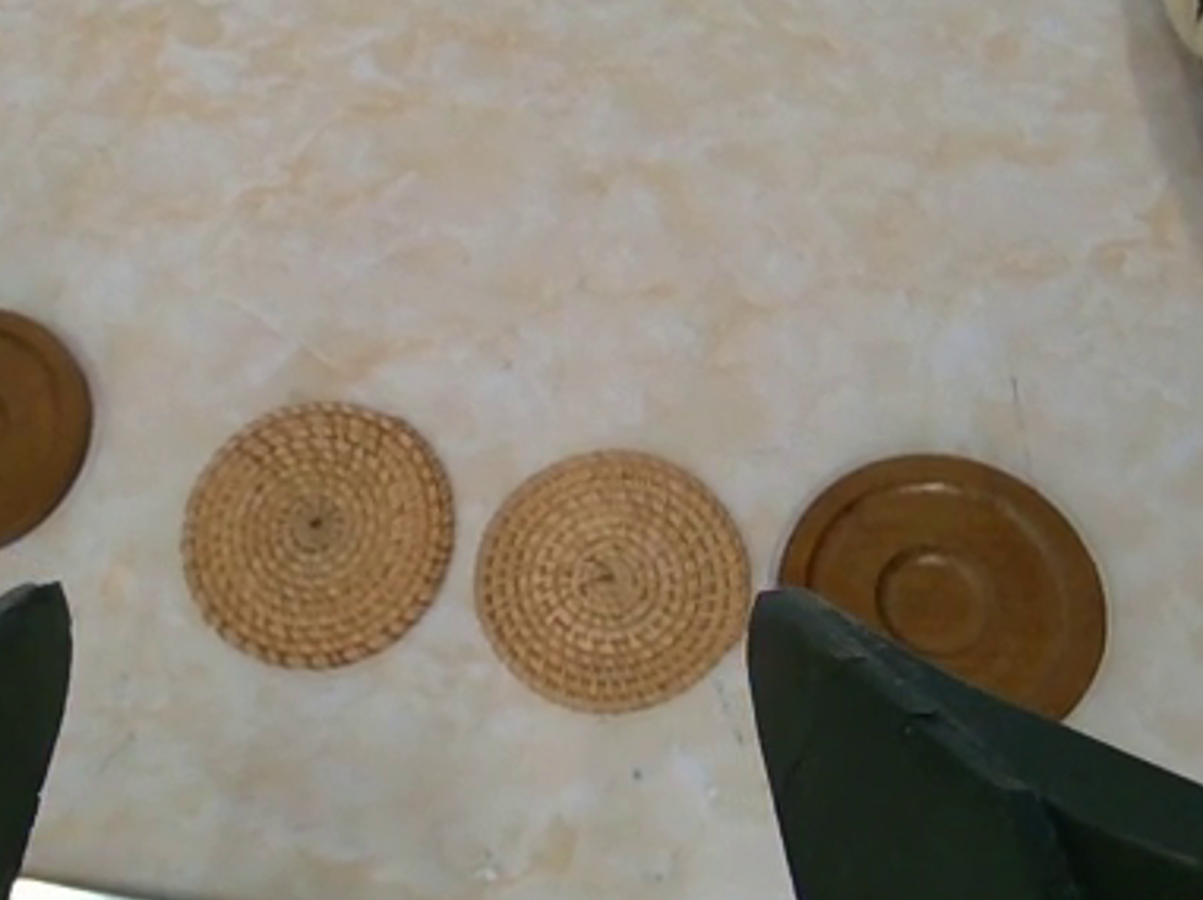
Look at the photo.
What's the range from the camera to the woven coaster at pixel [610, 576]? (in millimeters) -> ~454 mm
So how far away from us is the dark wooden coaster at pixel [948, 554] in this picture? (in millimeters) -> ~437 mm
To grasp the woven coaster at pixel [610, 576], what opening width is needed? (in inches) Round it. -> ~4 in
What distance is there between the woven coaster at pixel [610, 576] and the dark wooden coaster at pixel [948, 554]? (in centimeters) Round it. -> ~12 cm
